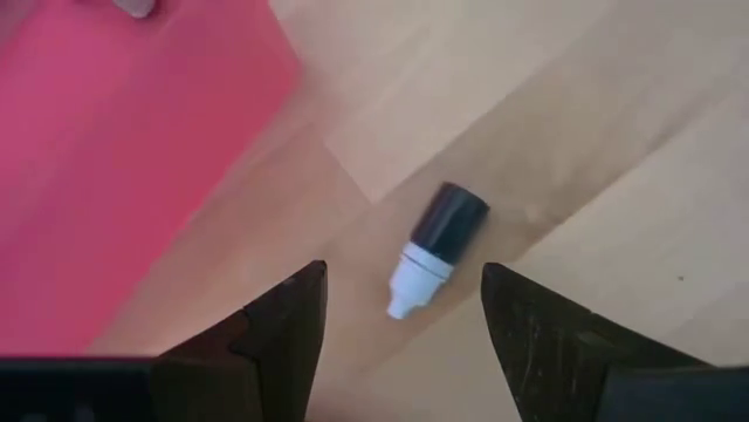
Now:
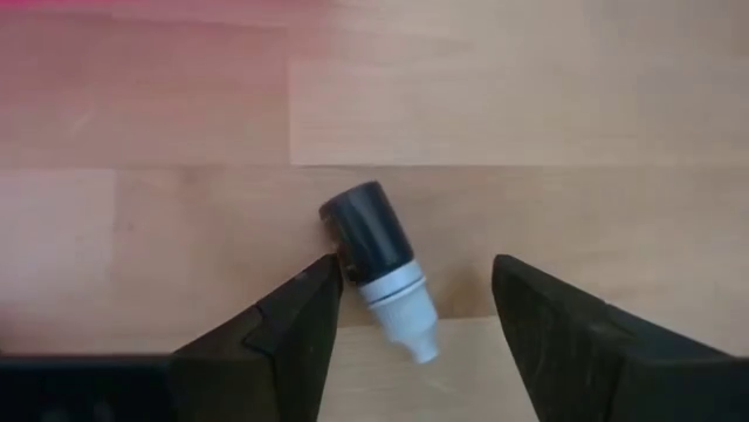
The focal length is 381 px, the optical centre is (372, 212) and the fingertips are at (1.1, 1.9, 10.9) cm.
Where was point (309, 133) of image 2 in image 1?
[369, 174]
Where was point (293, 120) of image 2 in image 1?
[354, 174]
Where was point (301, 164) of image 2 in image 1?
[380, 198]
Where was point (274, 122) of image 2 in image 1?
[344, 185]
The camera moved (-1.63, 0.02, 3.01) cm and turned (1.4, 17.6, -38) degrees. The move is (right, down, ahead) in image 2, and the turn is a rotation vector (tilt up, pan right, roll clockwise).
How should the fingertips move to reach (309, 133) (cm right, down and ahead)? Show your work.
Same point in image 1: (369, 174)
Lens distortion: small
Corrected for the turn = (369, 174) rotated by (-1.4, -17.6, 38) degrees = (280, 149)
Shift in x = 280 - 309 = -29 px
Pixels from centre = 280 - 372 = -92 px
Depth = (focal length * move right - pixels from centre * move ahead) / shift = (381 * (-1.63) - (-92) * 3.01) / (-29) = (-621.03 - (-276.92)) / (-29) = -344.11 / (-29) = 11.9 cm
Right of the camera = (x - centre x) * depth / focal length = (309 - 372) * 11.9 / 381 = -2.0 cm
Down from the camera = (y - centre y) * depth / focal length = (133 - 212) * 11.9 / 381 = -2.5 cm
Offset = (right, down, depth) - fingertips = (-2.0, -2.5, 11.9) - (1.1, 1.9, 10.9) = (-3.1, -4.4, 1.0) cm
Between the fingers? no
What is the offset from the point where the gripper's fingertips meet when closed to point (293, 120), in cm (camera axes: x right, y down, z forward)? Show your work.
Same point in image 1: (354, 174)
Lens distortion: small
Corrected for the turn = (354, 174) rotated by (-1.4, -17.6, 38) degrees = (267, 139)
Shift in x = 267 - 293 = -26 px
Pixels from centre = 267 - 372 = -105 px
Depth = (focal length * move right - pixels from centre * move ahead) / shift = (381 * (-1.63) - (-105) * 3.01) / (-26) = (-621.03 - (-316.05)) / (-26) = -304.98 / (-26) = 11.7 cm
Right of the camera = (x - centre x) * depth / focal length = (293 - 372) * 11.7 / 381 = -2.4 cm
Down from the camera = (y - centre y) * depth / focal length = (120 - 212) * 11.7 / 381 = -2.8 cm
Offset = (right, down, depth) - fingertips = (-2.4, -2.8, 11.7) - (1.1, 1.9, 10.9) = (-3.5, -4.7, 0.8) cm
Between the fingers? no
